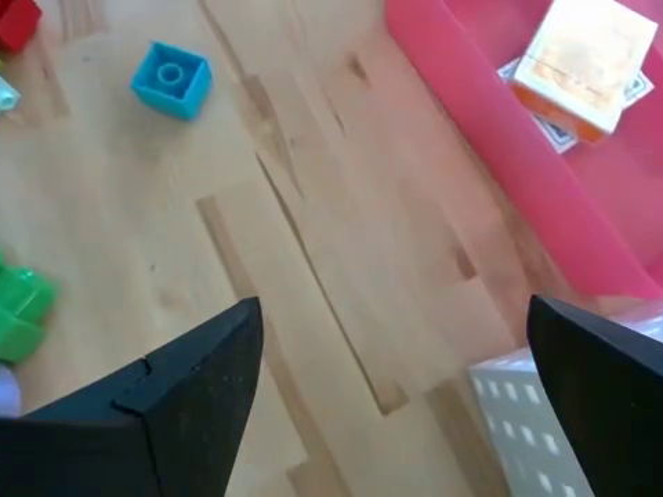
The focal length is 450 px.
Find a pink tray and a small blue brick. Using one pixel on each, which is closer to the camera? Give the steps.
Pink tray: pixel (647, 206), depth ≈ 29.0 cm
Small blue brick: pixel (170, 84), depth ≈ 25.3 cm
Comparison: 25.3 < 29.0
Answer: small blue brick
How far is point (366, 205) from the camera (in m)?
0.270
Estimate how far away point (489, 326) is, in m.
0.259
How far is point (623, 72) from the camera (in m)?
0.264
